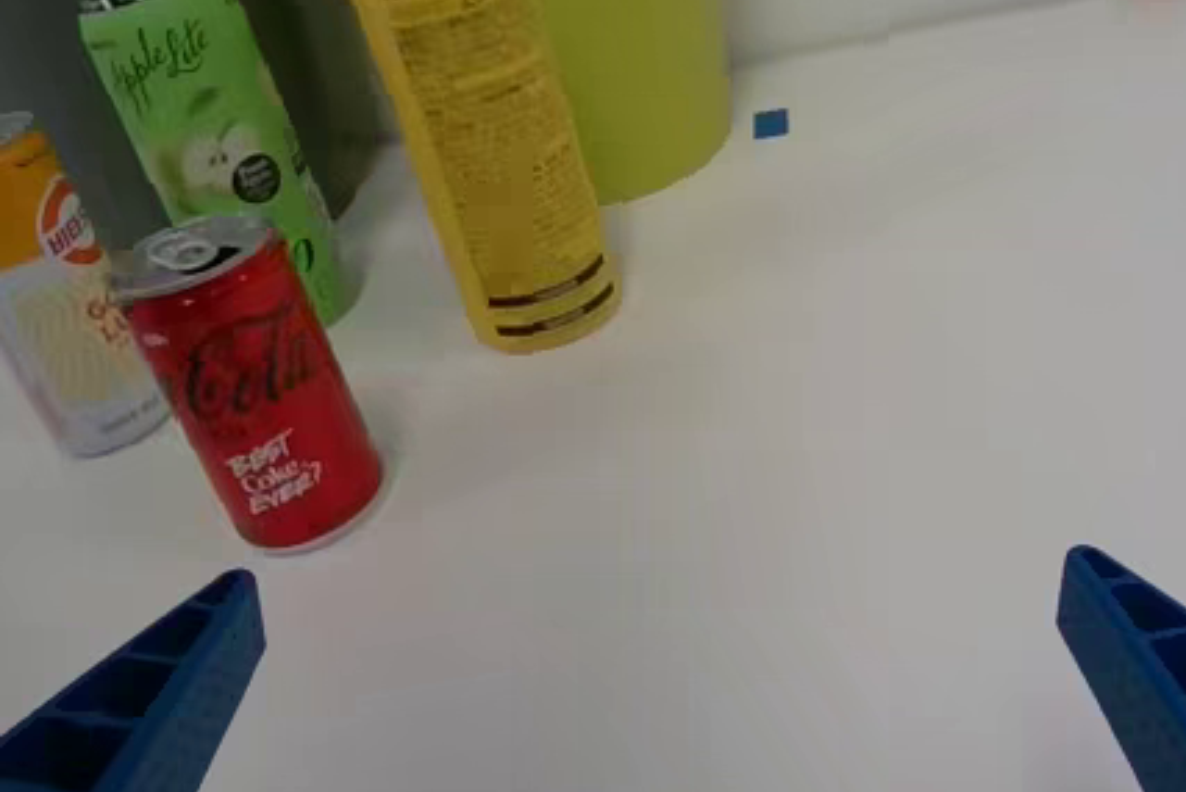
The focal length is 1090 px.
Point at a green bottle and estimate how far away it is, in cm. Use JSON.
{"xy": [179, 54], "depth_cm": 43.5}
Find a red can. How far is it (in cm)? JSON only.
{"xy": [229, 332], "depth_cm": 32.5}
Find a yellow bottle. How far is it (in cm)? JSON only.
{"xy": [451, 15], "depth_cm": 37.2}
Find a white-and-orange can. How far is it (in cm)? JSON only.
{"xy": [56, 318], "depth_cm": 41.9}
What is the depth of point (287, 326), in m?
0.337
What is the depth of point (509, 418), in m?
0.403
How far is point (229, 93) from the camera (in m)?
0.450
